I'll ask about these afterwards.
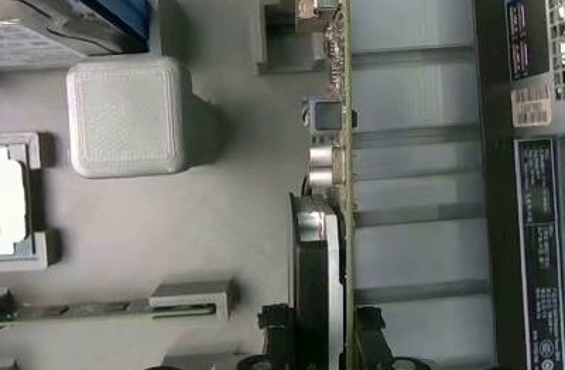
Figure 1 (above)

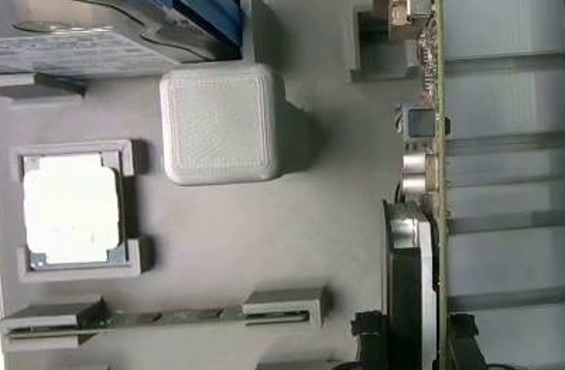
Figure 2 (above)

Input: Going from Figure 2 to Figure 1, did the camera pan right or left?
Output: right
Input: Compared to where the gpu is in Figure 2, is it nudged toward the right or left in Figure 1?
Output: left
